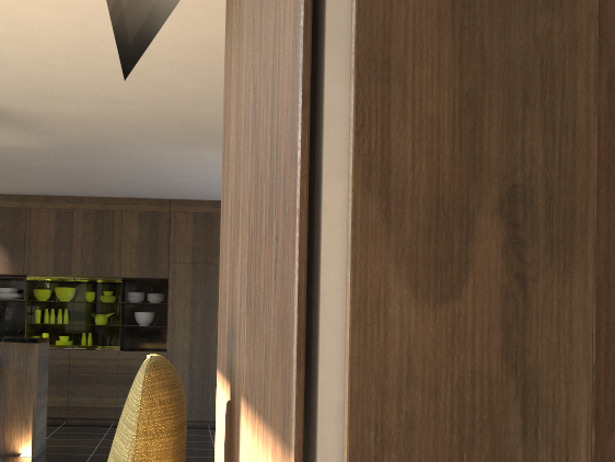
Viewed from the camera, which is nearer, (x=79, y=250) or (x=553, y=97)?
(x=553, y=97)

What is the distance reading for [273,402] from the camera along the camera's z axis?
1.42 m

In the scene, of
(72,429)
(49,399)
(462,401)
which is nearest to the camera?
(462,401)

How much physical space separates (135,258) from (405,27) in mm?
10456

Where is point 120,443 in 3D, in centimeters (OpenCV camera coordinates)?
(-45, 52, 232)

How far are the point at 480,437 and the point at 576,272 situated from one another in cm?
23

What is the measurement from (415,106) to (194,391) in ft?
34.4

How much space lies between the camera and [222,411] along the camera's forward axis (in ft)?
9.78

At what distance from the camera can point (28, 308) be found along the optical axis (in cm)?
1161

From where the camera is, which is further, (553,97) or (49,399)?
(49,399)

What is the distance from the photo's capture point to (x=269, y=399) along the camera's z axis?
1.47 meters

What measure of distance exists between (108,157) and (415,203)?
25.6 feet

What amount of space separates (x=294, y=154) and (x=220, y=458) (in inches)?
78.2

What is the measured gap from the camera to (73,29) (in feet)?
16.3

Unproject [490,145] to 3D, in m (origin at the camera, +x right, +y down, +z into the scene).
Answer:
(0.22, -0.10, 1.23)

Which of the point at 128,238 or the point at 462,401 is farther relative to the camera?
the point at 128,238

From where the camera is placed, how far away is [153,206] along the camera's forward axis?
11.5 meters

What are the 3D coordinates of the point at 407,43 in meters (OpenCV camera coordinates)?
(0.12, -0.23, 1.22)

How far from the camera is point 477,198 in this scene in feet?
3.99

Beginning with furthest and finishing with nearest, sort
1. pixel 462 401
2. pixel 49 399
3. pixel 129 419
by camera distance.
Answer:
1. pixel 49 399
2. pixel 129 419
3. pixel 462 401

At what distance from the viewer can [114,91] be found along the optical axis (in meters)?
6.30

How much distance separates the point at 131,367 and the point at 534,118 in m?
10.5

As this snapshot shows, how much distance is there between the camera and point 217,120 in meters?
7.19
